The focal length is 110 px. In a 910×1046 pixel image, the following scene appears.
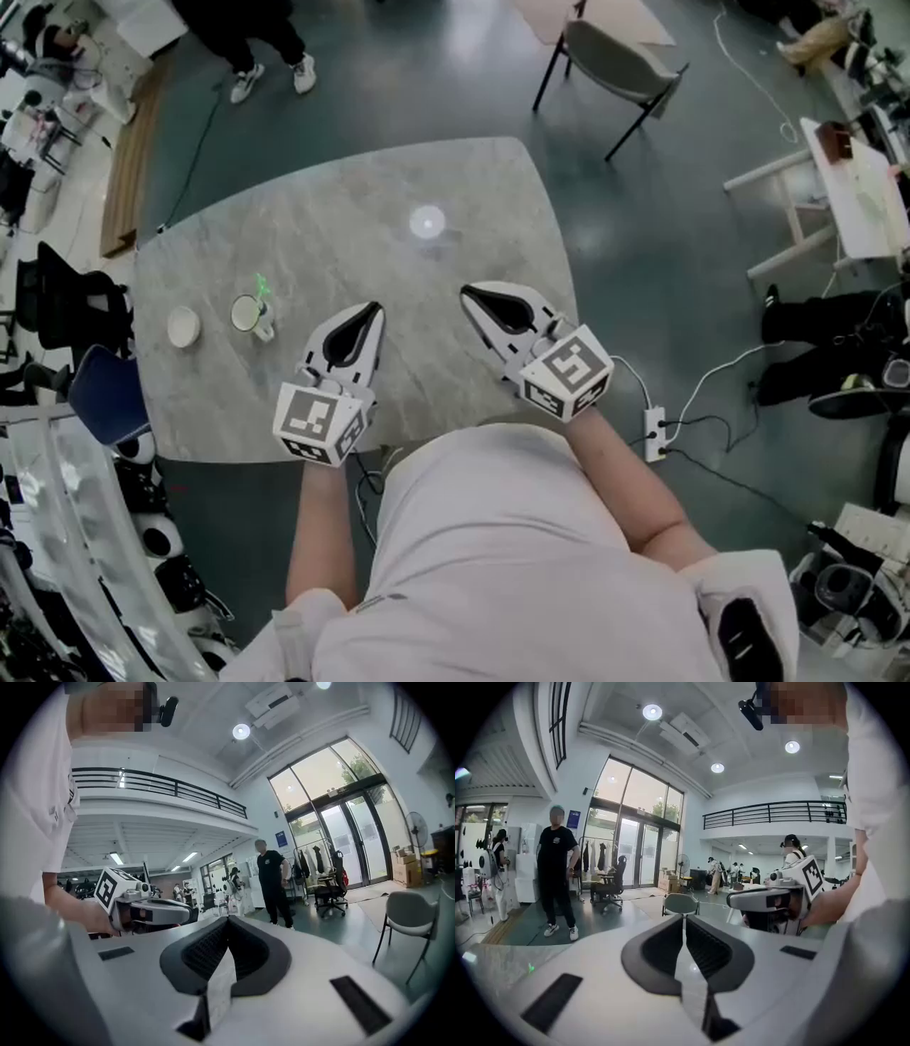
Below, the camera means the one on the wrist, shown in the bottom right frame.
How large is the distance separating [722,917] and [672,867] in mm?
2909

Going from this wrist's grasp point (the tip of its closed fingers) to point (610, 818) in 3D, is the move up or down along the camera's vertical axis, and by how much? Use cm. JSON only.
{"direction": "up", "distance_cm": 140.3}

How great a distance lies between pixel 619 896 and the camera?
103.47 inches

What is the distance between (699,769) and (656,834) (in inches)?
144.19

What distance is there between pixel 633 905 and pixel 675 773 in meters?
4.92

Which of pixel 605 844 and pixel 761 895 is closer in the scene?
pixel 761 895

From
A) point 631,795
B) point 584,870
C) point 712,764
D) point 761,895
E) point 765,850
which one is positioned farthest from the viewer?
point 765,850

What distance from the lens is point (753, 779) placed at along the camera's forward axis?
3530 mm

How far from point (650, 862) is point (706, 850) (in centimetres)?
301.0

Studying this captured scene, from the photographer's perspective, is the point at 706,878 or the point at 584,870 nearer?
the point at 584,870

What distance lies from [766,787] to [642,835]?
204.69 inches

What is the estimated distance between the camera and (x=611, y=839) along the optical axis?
9.373 ft

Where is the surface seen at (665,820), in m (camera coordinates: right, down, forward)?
(-0.743, -1.670, 4.103)

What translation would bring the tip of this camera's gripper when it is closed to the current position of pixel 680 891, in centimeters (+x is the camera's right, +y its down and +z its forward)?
(-13.8, 100.1, 363.8)

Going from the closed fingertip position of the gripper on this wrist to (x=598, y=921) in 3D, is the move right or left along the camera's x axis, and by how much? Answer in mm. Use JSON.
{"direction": "left", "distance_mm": 1478}

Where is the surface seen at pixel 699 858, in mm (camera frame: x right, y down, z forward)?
(711, -190, 5106)

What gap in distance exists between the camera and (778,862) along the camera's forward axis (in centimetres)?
451.0

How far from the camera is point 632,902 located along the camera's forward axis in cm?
242.4

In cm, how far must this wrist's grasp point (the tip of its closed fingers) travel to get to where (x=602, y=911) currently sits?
247.6

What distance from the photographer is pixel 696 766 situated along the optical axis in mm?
3869

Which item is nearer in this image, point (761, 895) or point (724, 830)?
point (761, 895)

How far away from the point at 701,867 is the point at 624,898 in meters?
3.66

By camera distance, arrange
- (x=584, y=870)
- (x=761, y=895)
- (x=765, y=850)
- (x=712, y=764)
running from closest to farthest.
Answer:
(x=761, y=895)
(x=584, y=870)
(x=712, y=764)
(x=765, y=850)

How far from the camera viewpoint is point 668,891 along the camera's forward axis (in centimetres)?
351.7

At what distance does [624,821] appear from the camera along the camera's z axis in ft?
10.29

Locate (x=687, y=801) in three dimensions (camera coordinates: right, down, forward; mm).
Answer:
(156, -2803, 4491)

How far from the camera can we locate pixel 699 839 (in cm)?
507.0
